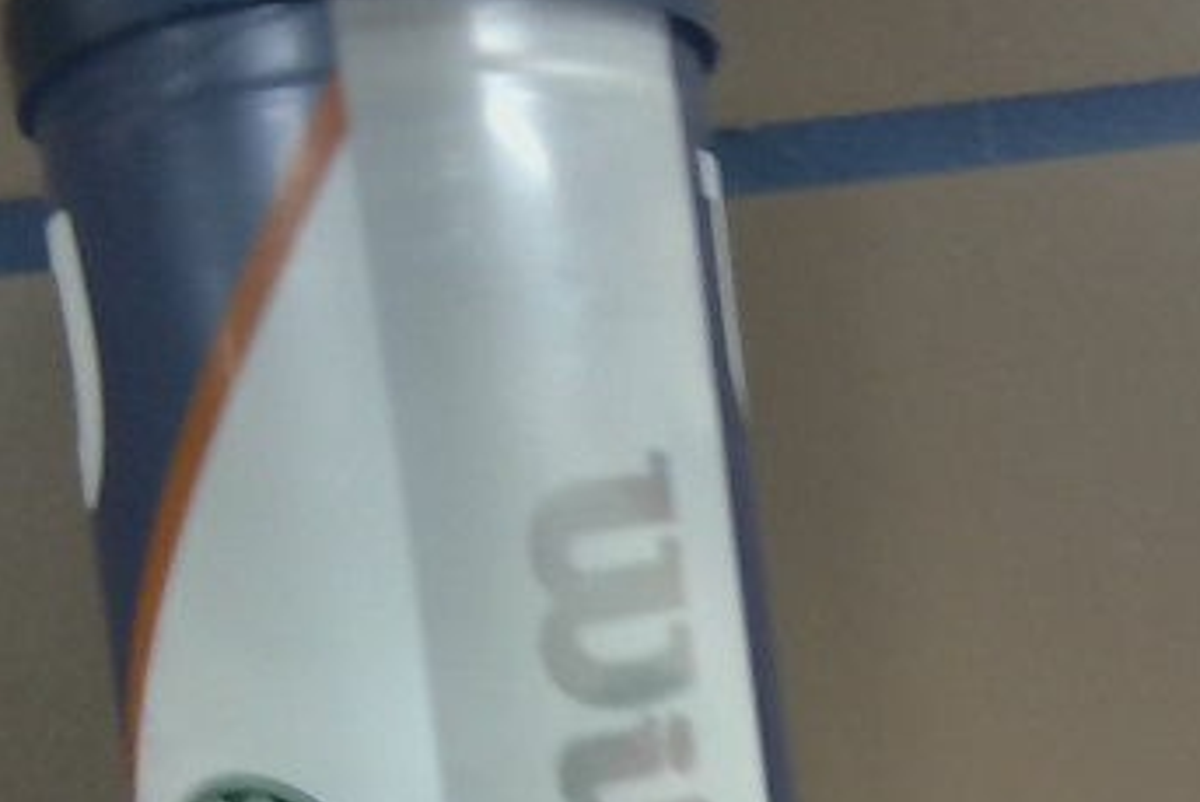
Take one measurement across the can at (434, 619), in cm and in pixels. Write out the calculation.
Physical size: about 6.2 cm
Endpoints: (118, 656), (761, 582)
Size in pixels = sqrt((761 - 118)^2 + (656 - 582)^2) = 647 px
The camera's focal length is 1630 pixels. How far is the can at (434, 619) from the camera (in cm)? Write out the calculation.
Depth = focal length * physical size / size in pixels = 1630 * 6.2 / 647 = 15.6 cm
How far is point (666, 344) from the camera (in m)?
0.153
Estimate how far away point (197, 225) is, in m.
0.144
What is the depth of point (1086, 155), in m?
0.236
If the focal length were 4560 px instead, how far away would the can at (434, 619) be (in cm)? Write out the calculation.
Depth = focal length * physical size / size in pixels = 4560 * 6.2 / 647 = 43.7 cm
